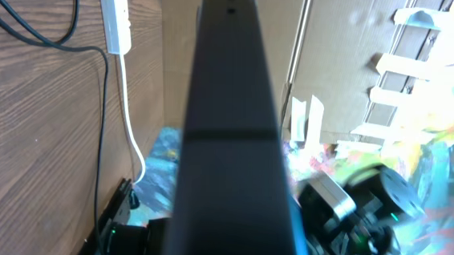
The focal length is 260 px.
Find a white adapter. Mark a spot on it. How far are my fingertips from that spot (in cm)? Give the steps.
Where the fingertips would meet: at (224, 232), depth ≈ 9.5 cm
White adapter: at (122, 26), depth ≈ 45.0 cm
Forward = object depth − fingertip depth = 45.0 − 9.5 = 35.5 cm
Right of the fingertips ≈ -18.1 cm
Down from the fingertips ≈ -23.1 cm
Distance = √(forward² + right² + down²) = √(35.5² + (-18.1)² + (-23.1)²) = 46.1 cm
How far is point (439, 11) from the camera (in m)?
0.79
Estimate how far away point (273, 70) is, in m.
0.88
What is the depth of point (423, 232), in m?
1.24
